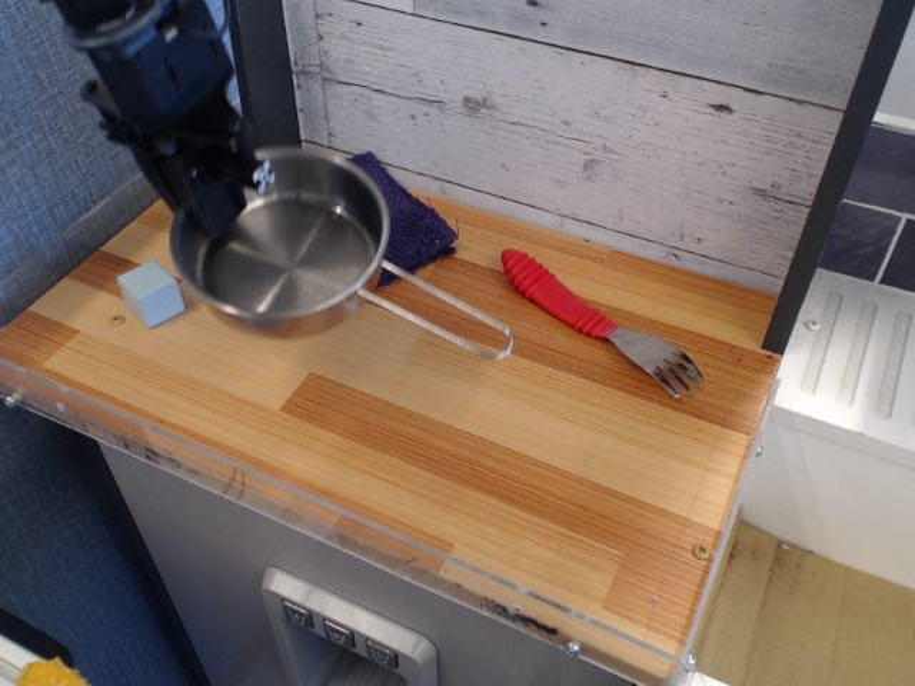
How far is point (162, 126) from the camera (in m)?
0.37
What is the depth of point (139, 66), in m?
0.35
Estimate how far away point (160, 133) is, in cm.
39.5
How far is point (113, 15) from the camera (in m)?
0.34
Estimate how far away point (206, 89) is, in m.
0.38
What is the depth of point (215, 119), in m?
0.36
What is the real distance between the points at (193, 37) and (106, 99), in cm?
5.4
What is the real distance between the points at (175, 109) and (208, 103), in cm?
1.4
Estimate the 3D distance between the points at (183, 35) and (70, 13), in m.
0.04
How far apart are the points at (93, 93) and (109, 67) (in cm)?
4.1
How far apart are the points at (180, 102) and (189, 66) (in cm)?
1.5
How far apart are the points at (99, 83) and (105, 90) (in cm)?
0.8
